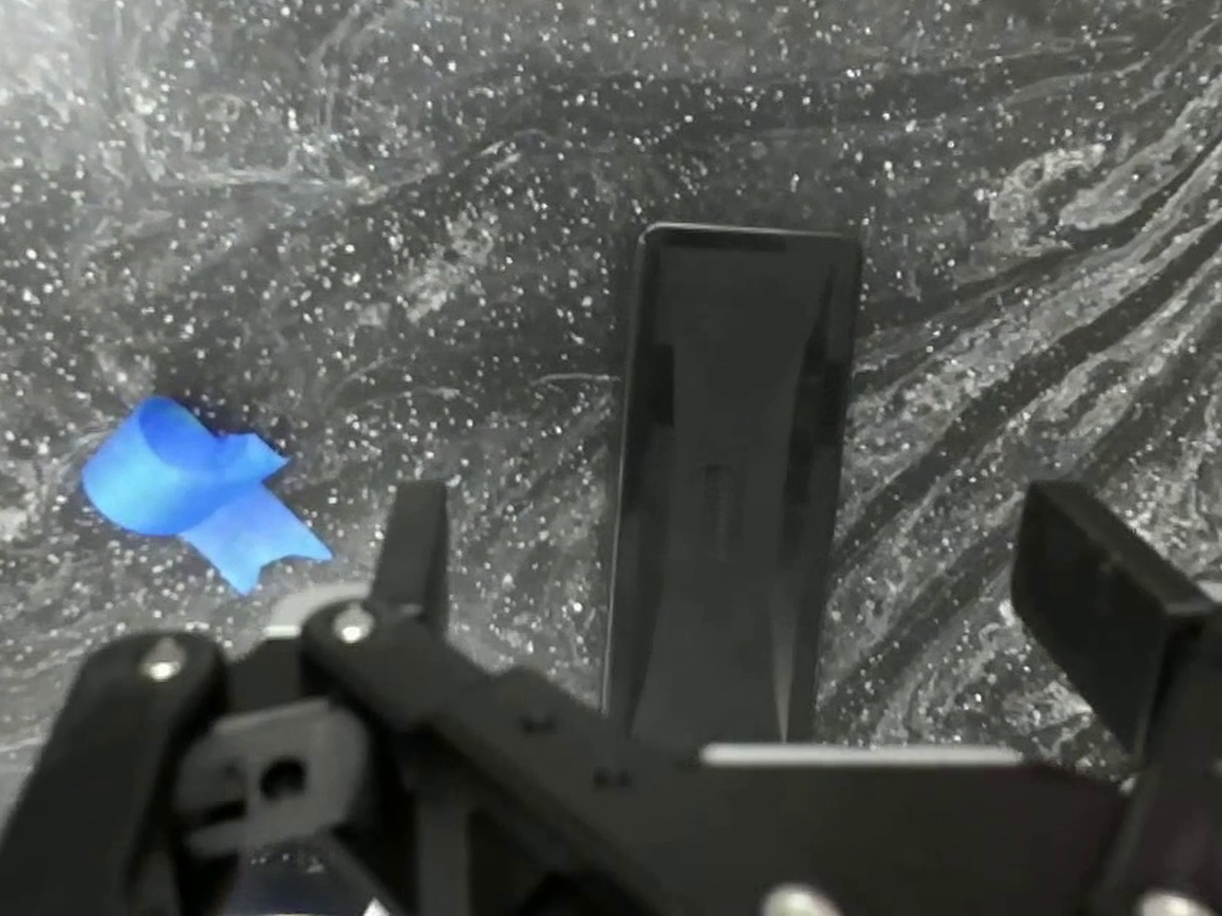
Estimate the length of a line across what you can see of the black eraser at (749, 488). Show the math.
Physical size ≈ 5.3 cm
Edges: (619, 480), (838, 495)
Size in the image = √((838 - 619)² + (495 - 480)²) = 220 px
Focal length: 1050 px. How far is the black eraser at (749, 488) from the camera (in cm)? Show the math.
Distance = focal length × physical size / size in the image = 1050 × 5.3 / 220 = 25.3 cm
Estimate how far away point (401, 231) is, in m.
0.249
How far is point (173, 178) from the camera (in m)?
0.248
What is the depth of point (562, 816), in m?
0.081
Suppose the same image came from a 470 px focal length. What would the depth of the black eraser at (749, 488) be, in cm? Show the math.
Distance = focal length × physical size / size in the image = 470 × 5.3 / 220 = 11.3 cm
